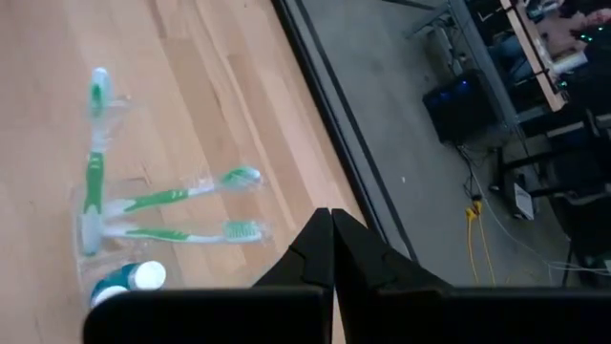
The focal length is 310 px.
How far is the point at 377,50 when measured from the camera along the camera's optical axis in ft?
8.498

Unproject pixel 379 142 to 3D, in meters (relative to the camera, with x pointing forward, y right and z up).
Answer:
(2.186, 0.527, 0.194)

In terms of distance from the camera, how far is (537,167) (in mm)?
3502

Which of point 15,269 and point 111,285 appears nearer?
point 111,285

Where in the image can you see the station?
(96,225)

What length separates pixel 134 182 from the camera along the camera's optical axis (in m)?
0.336

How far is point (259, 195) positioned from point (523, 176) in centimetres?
395.5

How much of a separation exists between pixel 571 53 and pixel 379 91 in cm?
176.6

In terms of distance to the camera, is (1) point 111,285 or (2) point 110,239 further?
(2) point 110,239

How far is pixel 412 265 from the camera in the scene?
6.6cm

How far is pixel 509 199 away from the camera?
314.4cm

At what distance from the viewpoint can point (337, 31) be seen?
90.51 inches

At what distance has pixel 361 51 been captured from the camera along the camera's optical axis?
2.425m

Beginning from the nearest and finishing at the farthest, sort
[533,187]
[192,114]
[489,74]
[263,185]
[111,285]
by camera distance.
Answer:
[111,285] → [192,114] → [263,185] → [489,74] → [533,187]

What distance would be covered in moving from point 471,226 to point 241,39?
2708mm

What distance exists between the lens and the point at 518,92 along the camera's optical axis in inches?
102.73

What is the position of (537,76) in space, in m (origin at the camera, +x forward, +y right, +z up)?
(2.441, 1.858, 0.743)

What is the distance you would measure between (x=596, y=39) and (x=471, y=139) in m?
1.244
